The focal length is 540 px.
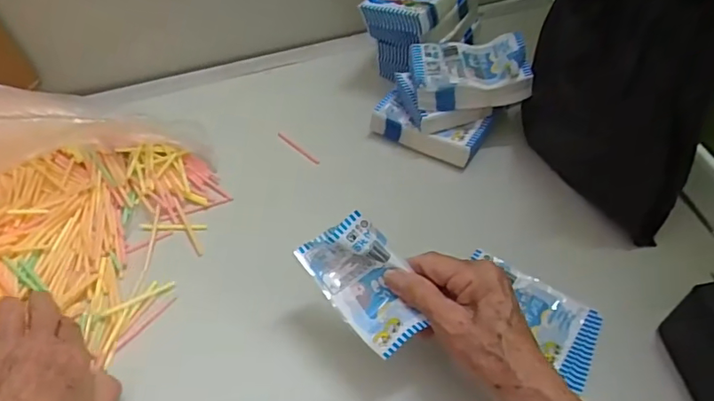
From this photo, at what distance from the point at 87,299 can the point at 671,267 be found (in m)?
0.48

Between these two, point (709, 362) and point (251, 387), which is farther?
point (251, 387)

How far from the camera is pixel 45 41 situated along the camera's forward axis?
74.8cm

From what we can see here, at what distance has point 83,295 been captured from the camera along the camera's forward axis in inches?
17.97

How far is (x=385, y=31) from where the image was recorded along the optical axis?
54.2 cm

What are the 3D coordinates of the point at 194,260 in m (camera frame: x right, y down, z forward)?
(-0.144, 0.053, 0.481)

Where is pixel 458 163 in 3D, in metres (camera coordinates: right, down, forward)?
(0.096, -0.035, 0.514)

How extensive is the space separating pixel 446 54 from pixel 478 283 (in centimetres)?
26.2

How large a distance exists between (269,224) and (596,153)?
33.8 centimetres

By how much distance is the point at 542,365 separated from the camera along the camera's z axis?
32.1 centimetres

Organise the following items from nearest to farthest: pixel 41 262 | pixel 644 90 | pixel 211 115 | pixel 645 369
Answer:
pixel 644 90 < pixel 645 369 < pixel 41 262 < pixel 211 115

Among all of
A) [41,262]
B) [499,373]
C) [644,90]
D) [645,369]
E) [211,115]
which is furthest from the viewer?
[211,115]

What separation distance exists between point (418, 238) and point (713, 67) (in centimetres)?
29.0

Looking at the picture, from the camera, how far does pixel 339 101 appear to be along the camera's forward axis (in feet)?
1.87

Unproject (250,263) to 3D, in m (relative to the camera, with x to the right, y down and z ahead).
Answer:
(-0.094, 0.055, 0.480)

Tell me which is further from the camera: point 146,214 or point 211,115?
point 211,115

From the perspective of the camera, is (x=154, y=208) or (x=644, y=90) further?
(x=154, y=208)

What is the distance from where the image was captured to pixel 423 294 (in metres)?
0.35

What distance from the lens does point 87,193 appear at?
0.51 metres

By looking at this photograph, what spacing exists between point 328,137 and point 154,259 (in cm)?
21.3

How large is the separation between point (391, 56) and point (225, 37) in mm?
368

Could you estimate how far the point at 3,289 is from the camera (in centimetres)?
44.0

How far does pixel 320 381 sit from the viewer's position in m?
0.41
